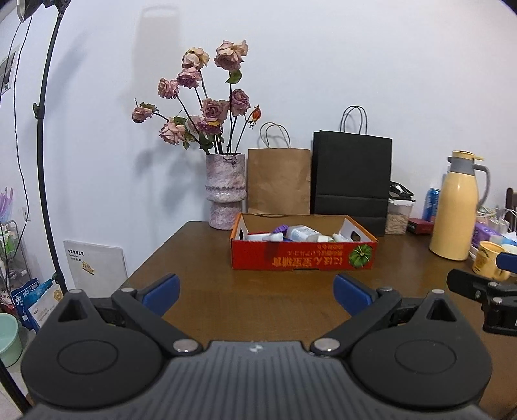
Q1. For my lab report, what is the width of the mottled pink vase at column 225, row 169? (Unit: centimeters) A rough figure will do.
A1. 12 cm

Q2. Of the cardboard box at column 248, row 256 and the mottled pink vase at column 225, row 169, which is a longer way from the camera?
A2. the mottled pink vase

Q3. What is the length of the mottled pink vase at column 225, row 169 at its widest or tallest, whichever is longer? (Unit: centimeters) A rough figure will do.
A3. 23 cm

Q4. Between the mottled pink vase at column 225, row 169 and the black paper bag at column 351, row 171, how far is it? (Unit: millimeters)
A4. 382 mm

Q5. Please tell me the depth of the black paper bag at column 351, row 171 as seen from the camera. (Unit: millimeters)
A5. 692 mm

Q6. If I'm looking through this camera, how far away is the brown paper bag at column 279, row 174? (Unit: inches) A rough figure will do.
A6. 30 in

